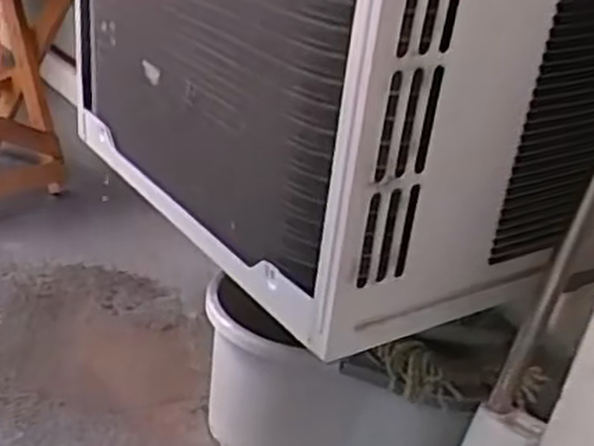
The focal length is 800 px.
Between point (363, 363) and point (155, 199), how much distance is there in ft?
1.023

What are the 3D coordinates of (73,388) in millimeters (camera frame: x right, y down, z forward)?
(-321, 238, 1107)

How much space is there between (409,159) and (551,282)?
250 millimetres

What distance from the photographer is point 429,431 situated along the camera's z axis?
91.3 centimetres

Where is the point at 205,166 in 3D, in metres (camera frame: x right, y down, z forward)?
(-0.097, -0.060, 0.830)

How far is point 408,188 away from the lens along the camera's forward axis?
2.156 feet

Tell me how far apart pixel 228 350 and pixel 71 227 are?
763 mm

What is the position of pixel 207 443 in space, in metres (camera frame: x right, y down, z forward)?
(-0.120, 0.298, 1.061)

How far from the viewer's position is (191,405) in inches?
45.76

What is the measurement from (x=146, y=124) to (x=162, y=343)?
47.6 centimetres

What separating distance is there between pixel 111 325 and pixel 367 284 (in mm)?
703

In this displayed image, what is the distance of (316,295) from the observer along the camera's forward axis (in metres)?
0.687

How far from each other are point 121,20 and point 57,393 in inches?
20.47

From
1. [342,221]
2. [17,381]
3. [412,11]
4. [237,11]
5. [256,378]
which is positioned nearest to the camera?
[412,11]

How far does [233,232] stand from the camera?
0.803 metres

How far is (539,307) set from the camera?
820 mm

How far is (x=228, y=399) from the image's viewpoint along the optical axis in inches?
40.66

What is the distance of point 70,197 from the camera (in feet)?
5.418

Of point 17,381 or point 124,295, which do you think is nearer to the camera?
point 17,381

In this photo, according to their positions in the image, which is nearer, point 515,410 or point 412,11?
point 412,11

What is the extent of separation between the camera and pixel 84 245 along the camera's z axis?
1.610m

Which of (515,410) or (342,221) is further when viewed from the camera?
(515,410)

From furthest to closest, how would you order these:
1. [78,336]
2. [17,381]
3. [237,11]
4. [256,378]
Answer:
1. [78,336]
2. [17,381]
3. [256,378]
4. [237,11]
